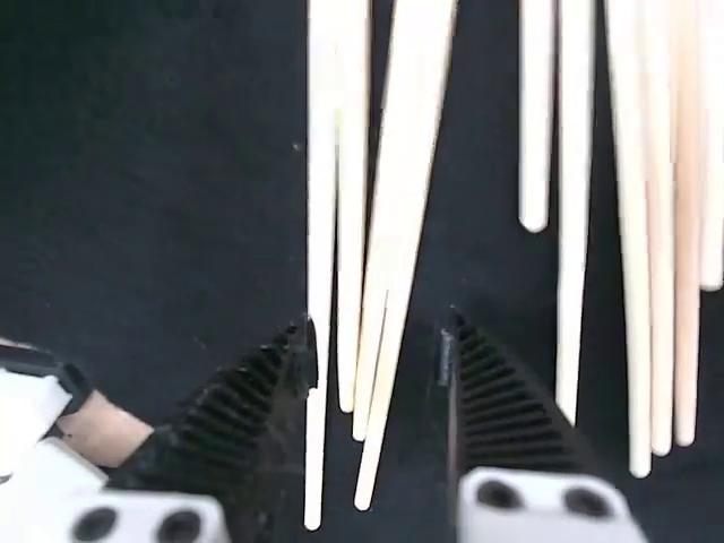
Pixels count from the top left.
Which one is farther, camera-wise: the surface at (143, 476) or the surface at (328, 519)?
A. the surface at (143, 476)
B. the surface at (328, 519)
B. the surface at (328, 519)
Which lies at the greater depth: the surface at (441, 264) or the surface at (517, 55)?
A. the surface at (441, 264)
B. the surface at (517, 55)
A. the surface at (441, 264)
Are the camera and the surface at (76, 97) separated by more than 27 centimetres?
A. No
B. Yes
A. No
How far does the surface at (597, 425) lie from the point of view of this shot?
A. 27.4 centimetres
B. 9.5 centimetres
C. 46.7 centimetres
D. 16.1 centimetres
D. 16.1 centimetres
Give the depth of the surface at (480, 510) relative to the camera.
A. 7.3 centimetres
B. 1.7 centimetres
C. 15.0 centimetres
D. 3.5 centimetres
A. 7.3 centimetres
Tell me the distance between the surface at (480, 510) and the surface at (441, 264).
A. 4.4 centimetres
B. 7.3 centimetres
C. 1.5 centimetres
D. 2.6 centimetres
B. 7.3 centimetres
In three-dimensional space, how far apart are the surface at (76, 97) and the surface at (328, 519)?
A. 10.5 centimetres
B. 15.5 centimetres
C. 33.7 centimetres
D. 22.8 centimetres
B. 15.5 centimetres
